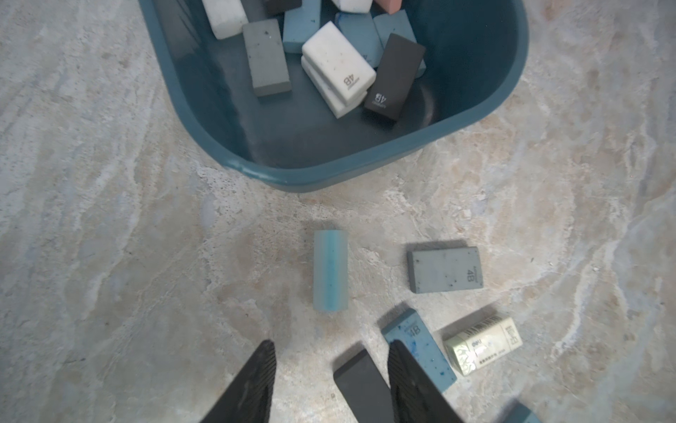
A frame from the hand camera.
### I want to know how far the spot at (255, 172) is from the camera. Report lengths in millimeters.
~91 mm

### Compute the depth of the spot at (77, 356) in camera coordinates. Report lengths in millimeters.
~138 mm

### How far is the spot at (413, 16) from me, looking through this camera (millimeters)?
~167 mm

### Find the depth of the spot at (503, 295). Report lengths in millimeters.
~160 mm

### What is the distance between the camera and the spot at (373, 345) (millimeters)?
~150 mm

### Please report the distance between the lens and the spot at (57, 268). Report lengths in millimeters.
~144 mm

